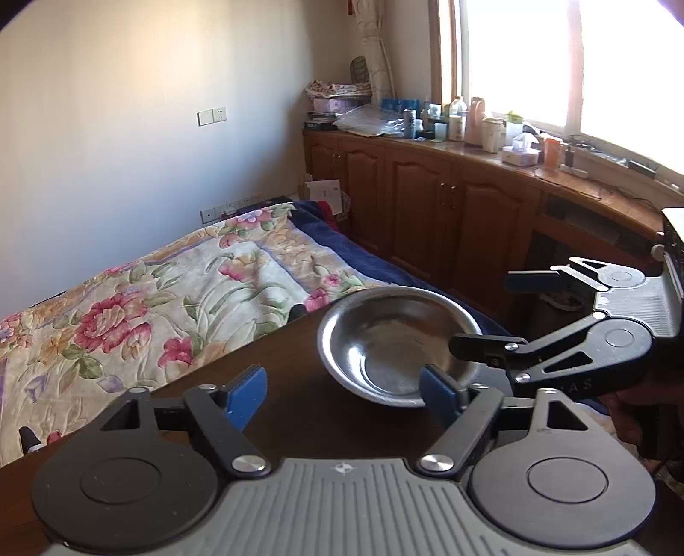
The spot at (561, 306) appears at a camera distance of 1.11 m.
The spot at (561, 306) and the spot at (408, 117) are 1.07 m apart.
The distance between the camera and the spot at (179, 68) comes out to 1.20 m.
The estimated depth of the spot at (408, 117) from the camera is 1.27 m.
